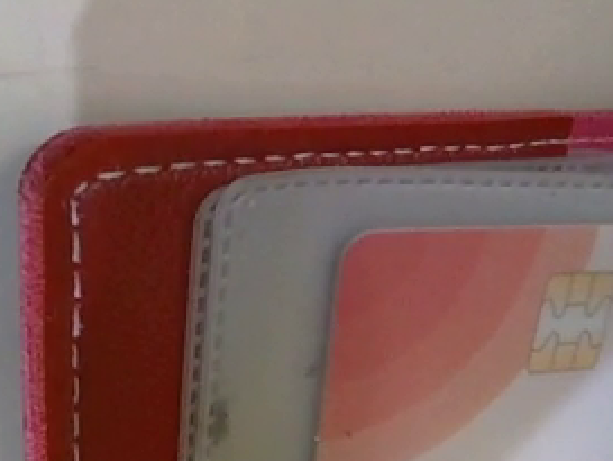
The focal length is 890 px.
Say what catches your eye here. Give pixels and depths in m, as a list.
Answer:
- credit card (510,410): 0.092 m

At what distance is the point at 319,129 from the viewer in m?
0.075

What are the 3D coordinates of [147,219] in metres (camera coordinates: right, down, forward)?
(-0.012, -0.001, 0.068)

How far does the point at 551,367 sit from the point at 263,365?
0.106 feet

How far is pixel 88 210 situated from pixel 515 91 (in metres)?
0.048

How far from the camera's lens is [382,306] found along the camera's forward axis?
0.081 m

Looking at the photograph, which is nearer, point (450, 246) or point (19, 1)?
point (19, 1)

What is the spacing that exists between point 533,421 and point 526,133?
1.19 inches

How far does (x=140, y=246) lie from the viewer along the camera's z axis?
6.8 centimetres

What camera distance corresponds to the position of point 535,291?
8.7 cm

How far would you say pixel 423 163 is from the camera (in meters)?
0.082

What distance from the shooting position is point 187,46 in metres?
0.069

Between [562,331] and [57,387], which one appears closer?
[57,387]

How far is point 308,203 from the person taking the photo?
74mm

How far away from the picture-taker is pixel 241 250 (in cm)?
7.3

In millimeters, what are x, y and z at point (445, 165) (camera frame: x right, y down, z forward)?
(13, -6, 83)
